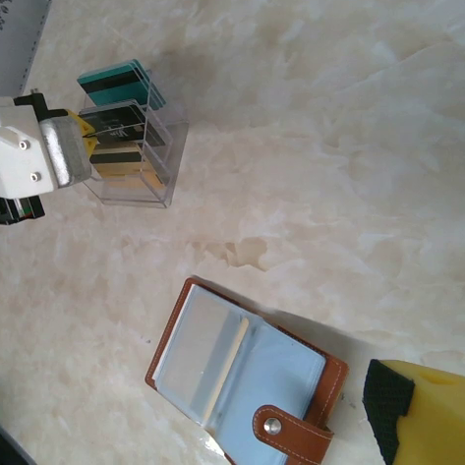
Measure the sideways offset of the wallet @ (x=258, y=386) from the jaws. Right 2.3 in.
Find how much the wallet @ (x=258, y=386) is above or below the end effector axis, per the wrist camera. Down 5.6 in.
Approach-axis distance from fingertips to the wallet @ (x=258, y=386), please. 5.1 in.
